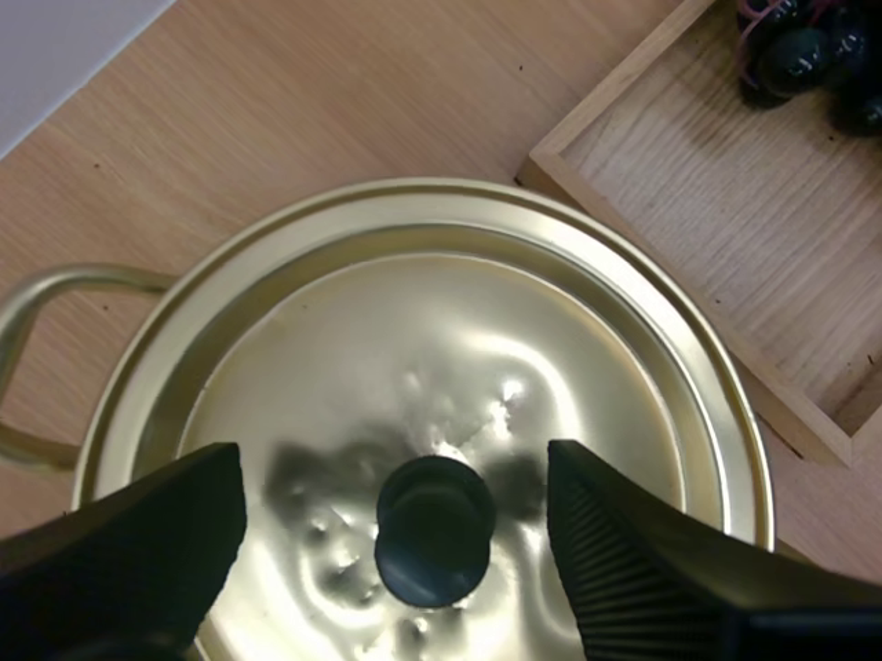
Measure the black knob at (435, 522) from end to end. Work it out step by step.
Real size ≈ 3.4 cm
Opposite edges: (432, 608), (438, 457)
Size in pixels = √((438 − 432)² + (608 − 457)²) = 151 px
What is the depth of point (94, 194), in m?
0.21
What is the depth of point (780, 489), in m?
0.21
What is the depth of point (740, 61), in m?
0.20
